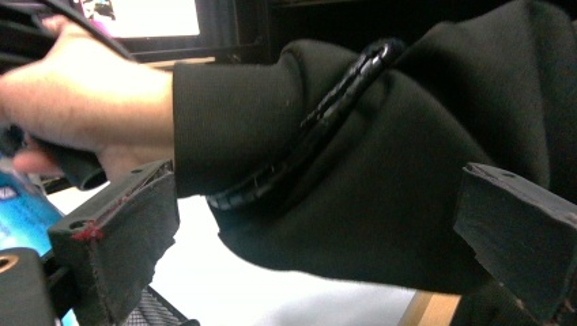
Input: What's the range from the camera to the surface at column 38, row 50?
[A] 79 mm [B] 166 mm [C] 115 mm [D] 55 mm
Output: [B] 166 mm
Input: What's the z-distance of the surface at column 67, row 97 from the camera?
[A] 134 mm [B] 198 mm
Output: [A] 134 mm
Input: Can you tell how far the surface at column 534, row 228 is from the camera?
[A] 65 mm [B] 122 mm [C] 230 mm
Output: [A] 65 mm
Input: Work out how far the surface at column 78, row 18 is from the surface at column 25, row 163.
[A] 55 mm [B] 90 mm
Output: [B] 90 mm
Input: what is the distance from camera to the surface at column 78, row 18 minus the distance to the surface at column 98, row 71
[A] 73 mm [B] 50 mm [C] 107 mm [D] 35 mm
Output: [D] 35 mm
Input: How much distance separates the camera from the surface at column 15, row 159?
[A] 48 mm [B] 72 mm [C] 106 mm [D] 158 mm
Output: [D] 158 mm
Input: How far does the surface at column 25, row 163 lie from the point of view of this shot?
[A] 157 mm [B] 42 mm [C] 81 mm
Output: [A] 157 mm
